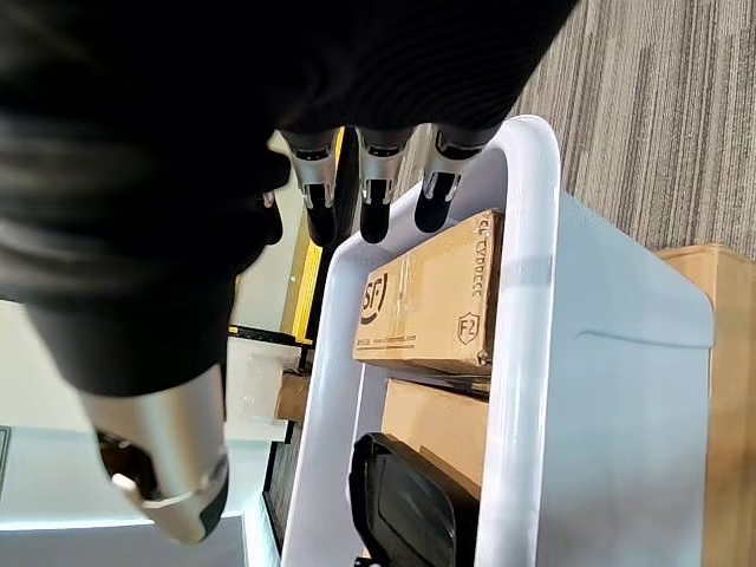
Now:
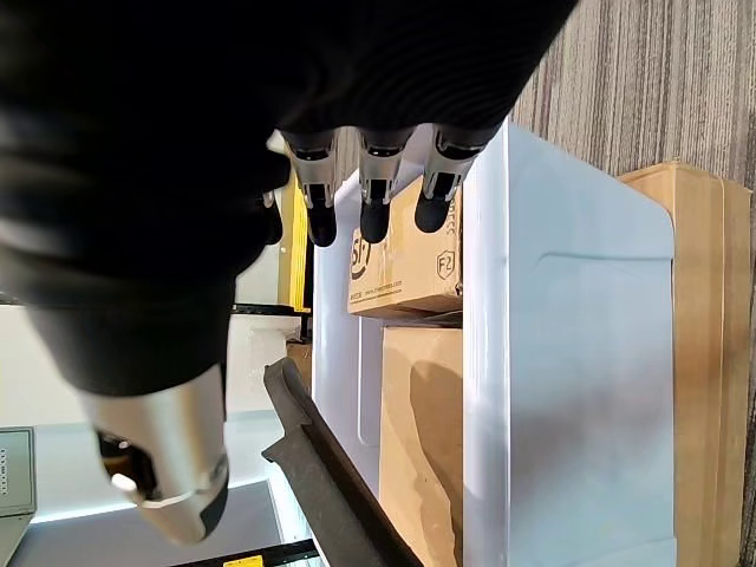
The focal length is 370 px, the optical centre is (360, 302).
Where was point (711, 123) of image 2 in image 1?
[748, 208]
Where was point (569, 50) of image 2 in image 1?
[601, 122]
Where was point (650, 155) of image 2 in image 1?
[680, 233]
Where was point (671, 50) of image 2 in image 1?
[708, 131]
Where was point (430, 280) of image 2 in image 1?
[448, 342]
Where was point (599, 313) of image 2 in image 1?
[635, 402]
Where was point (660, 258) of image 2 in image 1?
[698, 345]
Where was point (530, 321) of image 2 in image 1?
[562, 406]
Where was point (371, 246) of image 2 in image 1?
[385, 291]
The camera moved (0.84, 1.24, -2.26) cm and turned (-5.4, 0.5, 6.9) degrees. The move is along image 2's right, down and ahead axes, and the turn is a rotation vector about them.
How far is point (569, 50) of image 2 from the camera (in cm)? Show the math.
In image 1: (601, 122)
Lens distortion: small
Corrected for the turn = (601, 122) rotated by (5.4, -0.5, -6.9) degrees = (583, 48)
Shift in x = 583 - 569 = 14 px
Pixels from centre = 583 - 360 = 223 px
Depth = (focal length * move right - pixels from centre * move ahead) / shift = (370 * 0.84 - 223 * (-2.26)) / 14 = (310.8 - (-503.98)) / 14 = 814.78 / 14 = 58.2 cm
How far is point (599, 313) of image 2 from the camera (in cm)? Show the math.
In image 1: (635, 402)
Lens distortion: small
Corrected for the turn = (635, 402) rotated by (5.4, -0.5, -6.9) degrees = (633, 332)
Shift in x = 633 - 599 = 34 px
Pixels from centre = 633 - 360 = 273 px
Depth = (focal length * move right - pixels from centre * move ahead) / shift = (370 * 0.84 - 273 * (-2.26)) / 34 = (310.8 - (-616.98)) / 34 = 927.78 / 34 = 27.3 cm
